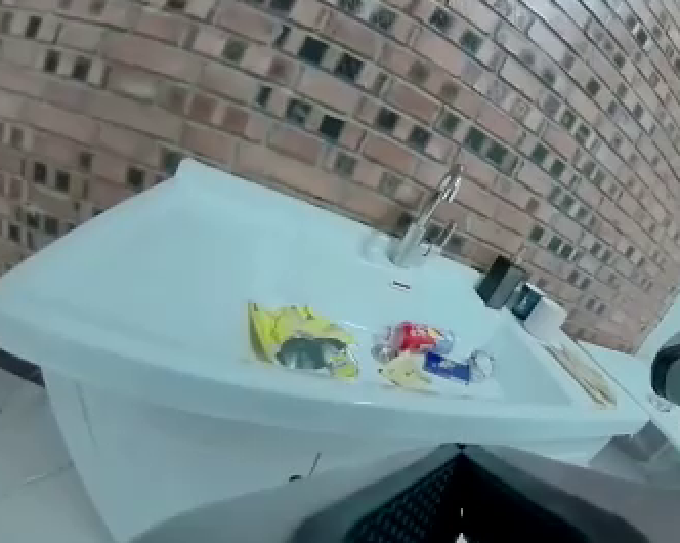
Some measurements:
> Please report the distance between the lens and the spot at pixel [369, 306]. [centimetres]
65.9
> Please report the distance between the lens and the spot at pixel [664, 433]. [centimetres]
44.8
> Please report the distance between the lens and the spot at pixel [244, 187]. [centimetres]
69.1
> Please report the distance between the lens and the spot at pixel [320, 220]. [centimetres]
71.0
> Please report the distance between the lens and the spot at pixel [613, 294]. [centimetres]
85.6
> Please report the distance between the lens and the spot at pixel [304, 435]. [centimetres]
36.0
